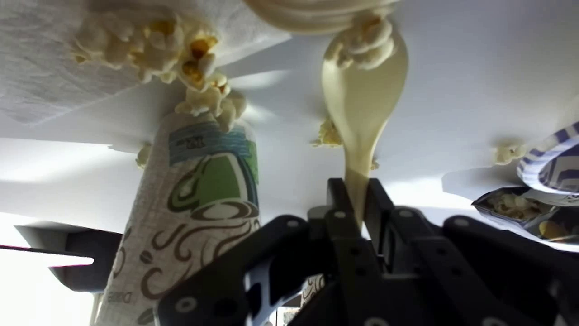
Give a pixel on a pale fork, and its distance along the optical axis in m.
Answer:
[317,16], 0.120 m

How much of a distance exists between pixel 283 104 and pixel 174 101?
5.8 centimetres

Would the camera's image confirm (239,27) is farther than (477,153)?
No

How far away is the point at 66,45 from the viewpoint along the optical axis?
0.451 ft

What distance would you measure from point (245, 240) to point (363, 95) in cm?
8.0

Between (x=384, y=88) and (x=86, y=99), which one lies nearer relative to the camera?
(x=384, y=88)

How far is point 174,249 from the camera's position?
147mm

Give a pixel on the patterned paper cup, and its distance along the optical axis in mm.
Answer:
(199, 217), 155 mm

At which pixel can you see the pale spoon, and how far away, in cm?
(361,102), 14.5 cm

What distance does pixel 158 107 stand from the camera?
184 millimetres

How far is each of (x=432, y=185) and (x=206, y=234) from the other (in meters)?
0.224

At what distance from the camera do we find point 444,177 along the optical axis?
0.928ft

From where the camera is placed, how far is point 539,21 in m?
0.124

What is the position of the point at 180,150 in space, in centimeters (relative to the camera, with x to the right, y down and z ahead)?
(-5.7, -0.7, 17.1)

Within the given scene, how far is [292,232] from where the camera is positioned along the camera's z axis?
114 mm

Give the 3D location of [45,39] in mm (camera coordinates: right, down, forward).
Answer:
(-100, -50, 134)

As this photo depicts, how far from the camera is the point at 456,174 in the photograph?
27.6 centimetres

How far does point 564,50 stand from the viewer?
5.44 inches

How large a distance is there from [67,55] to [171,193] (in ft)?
0.243

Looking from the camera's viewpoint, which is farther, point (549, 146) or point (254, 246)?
point (549, 146)
